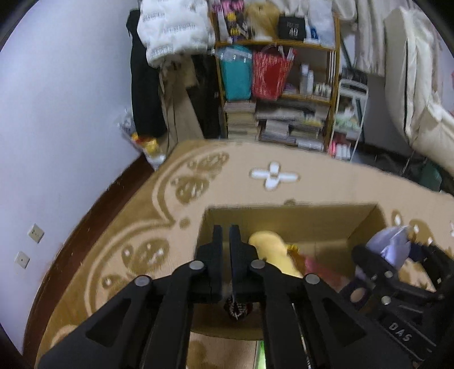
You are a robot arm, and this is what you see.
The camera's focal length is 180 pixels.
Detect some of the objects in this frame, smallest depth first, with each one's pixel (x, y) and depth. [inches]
yellow plush toy: [269, 247], 8.8 in
cardboard box: [328, 234], 9.5 in
wooden shelf: [293, 43], 25.1 in
red bag: [271, 72], 29.1 in
white bottle: [305, 71], 30.5 in
white bottle: [310, 76], 31.8 in
teal bag: [237, 75], 32.1 in
wooden shelf: [316, 99], 32.4 in
black trousers: [149, 119], 35.7 in
white bottle: [338, 152], 38.3 in
book: [245, 106], 38.3 in
book: [238, 117], 40.7 in
book: [248, 129], 42.5 in
clear plastic bag: [154, 155], 43.3 in

